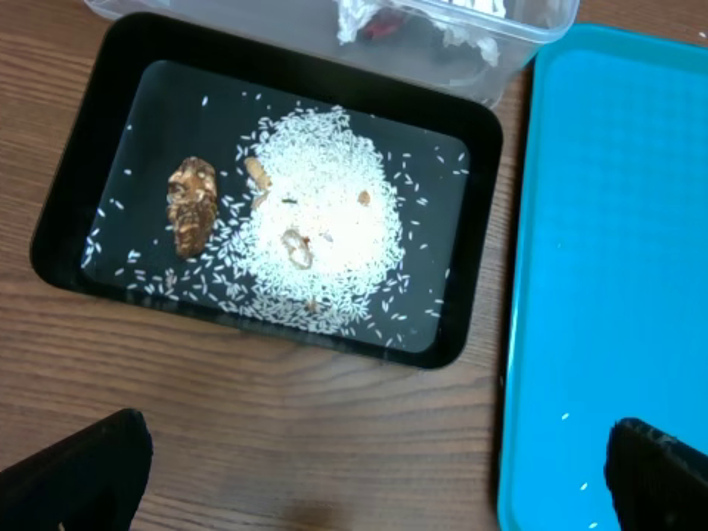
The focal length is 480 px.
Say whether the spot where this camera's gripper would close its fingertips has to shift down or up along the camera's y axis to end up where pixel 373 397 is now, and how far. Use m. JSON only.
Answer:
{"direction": "down", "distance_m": 0.057}

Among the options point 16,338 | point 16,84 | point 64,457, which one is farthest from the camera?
point 16,84

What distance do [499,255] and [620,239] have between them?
0.100 meters

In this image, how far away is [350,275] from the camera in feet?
1.109

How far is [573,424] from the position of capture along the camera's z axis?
335mm

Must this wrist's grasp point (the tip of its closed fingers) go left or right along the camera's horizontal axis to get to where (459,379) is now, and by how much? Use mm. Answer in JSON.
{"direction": "right", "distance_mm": 71}

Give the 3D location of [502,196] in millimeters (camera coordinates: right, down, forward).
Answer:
(114, -52, 361)

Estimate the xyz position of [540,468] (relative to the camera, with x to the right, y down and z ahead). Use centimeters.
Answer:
(13.2, 14.3, 32.9)

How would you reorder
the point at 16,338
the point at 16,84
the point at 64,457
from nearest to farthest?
the point at 64,457 → the point at 16,338 → the point at 16,84

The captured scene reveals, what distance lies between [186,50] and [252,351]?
0.214 metres

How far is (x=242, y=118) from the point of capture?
13.77 inches

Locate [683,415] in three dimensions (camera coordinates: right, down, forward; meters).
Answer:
(0.248, 0.113, 0.343)

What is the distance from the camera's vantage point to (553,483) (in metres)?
0.328

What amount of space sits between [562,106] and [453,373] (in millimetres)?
230

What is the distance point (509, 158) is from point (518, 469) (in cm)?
22.9

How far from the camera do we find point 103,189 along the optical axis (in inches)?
13.19

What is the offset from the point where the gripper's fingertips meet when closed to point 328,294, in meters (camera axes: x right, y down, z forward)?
(-0.022, -0.014, 0.241)

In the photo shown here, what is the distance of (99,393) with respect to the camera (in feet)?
1.043

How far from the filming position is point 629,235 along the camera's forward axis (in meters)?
0.362

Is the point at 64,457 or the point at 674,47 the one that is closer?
the point at 64,457

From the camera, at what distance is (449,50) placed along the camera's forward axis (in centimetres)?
34.5

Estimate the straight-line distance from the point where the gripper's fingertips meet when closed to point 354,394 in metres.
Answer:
0.242

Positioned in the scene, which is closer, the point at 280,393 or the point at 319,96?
the point at 280,393

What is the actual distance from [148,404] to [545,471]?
0.274 m

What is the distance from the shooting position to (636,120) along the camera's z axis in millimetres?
379

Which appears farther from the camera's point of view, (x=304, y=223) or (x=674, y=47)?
(x=674, y=47)

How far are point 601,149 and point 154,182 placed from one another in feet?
1.113
